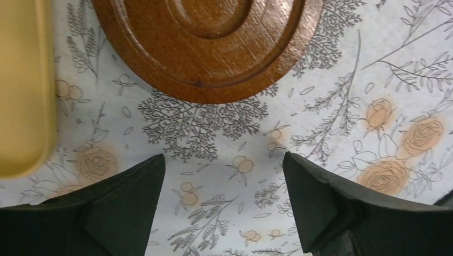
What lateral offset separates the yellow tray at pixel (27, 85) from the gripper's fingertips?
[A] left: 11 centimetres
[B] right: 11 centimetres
[A] left: 11 centimetres
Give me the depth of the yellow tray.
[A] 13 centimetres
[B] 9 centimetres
[A] 13 centimetres
